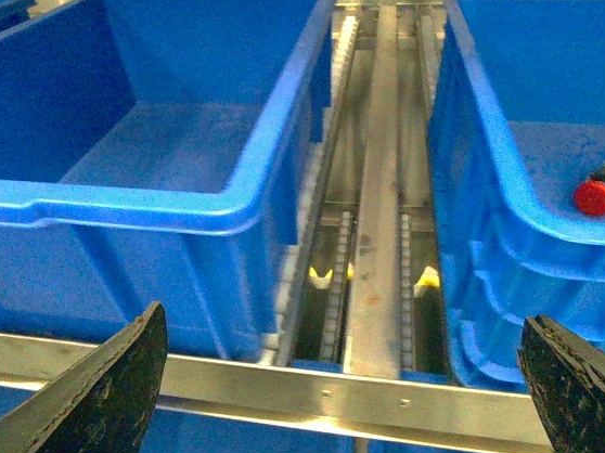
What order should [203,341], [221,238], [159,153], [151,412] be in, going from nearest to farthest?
[151,412], [221,238], [203,341], [159,153]

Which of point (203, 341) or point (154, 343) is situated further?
point (203, 341)

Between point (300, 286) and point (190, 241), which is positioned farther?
point (300, 286)

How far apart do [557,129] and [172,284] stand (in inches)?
22.03

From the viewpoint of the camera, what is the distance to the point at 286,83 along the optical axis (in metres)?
0.340

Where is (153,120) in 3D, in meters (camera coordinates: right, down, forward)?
(-0.229, -0.163, 0.666)

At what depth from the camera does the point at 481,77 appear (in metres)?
0.347

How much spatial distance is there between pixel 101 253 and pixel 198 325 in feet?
0.291

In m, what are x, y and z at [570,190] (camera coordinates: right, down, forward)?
(0.305, -0.041, 0.483)

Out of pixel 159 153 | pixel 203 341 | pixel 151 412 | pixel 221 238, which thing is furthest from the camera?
pixel 159 153

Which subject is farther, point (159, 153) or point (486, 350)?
point (159, 153)

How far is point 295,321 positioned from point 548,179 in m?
0.352

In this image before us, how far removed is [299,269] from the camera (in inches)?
15.63

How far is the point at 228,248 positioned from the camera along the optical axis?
24.3 cm

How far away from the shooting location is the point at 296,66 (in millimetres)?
367

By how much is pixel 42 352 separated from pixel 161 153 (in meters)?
0.321

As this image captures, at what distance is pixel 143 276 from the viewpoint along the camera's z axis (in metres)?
0.278

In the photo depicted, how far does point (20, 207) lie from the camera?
0.231 metres

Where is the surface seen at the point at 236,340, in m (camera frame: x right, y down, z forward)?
(-0.048, 0.085, 0.320)

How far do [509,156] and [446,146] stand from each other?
19.9 centimetres

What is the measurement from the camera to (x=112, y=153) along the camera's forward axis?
1.973 feet

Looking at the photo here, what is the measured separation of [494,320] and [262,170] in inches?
6.63

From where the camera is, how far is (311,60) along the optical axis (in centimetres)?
39.0
